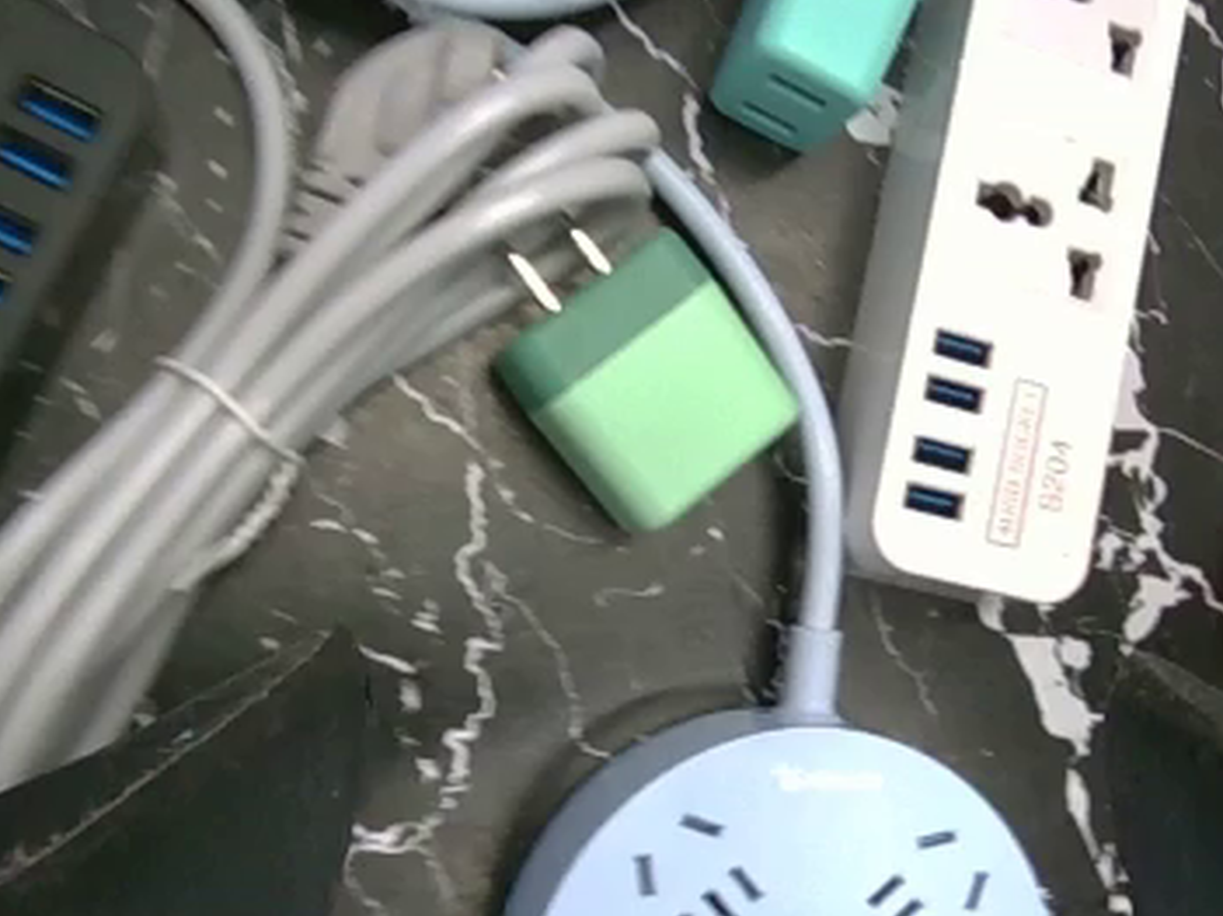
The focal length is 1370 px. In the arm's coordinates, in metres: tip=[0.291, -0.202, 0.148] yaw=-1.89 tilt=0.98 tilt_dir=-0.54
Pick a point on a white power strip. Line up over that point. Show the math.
White power strip: pixel (1022, 179)
Spot straight below the gripper: (534, 641)
Error right in the image ~ 0.092 m
Error up in the image ~ 0.094 m
Image right, in the arm's axes = (cos(yaw), sin(yaw)) = (cos(-1.89), sin(-1.89)) = (-0.314, -0.949)
Image up, in the arm's axes = (-sin(yaw), cos(yaw)) = (0.949, -0.314)
Move = error right * image right + error up * image up = 0.092 * (-0.314, -0.949) + 0.094 * (0.949, -0.314) = (0.060, -0.117) m
New position = tip + move = (0.291, -0.202) + (0.060, -0.117) = (0.351, -0.319) m
Distance to move = sqrt(0.060**2 + (-0.117)**2) = 0.131 m
Lined up to begin with (within 0.02 m)? 0.131 >= 0.02, so no
